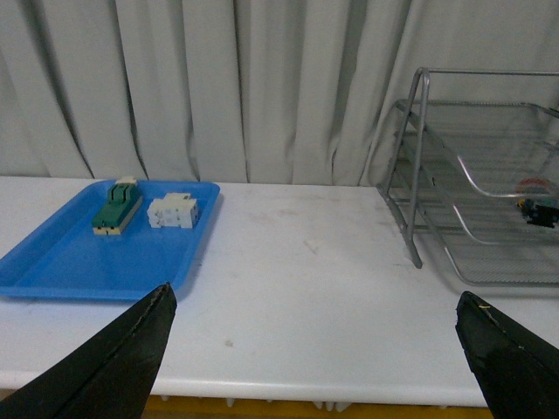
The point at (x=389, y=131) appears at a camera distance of 679 mm.
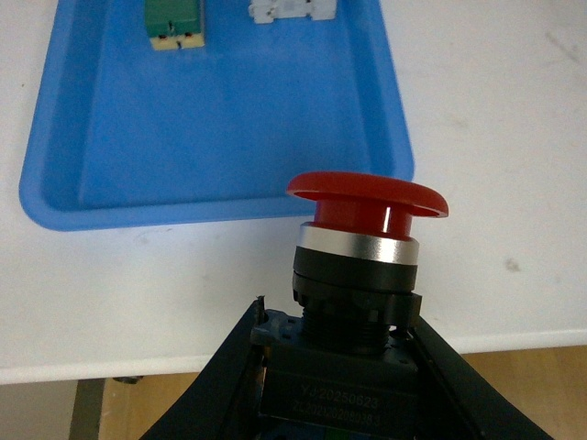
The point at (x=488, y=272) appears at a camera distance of 255 mm.
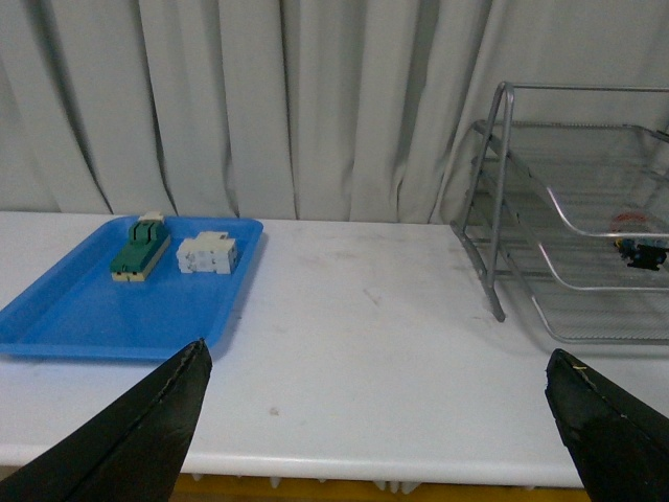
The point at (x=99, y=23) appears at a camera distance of 586 mm.
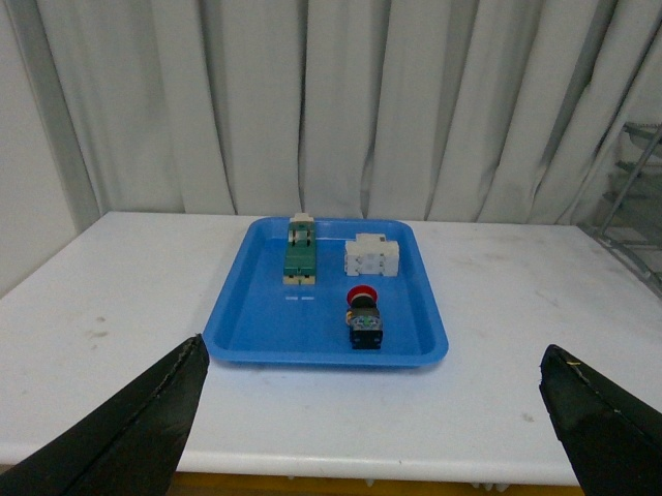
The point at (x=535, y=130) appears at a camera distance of 631 mm.
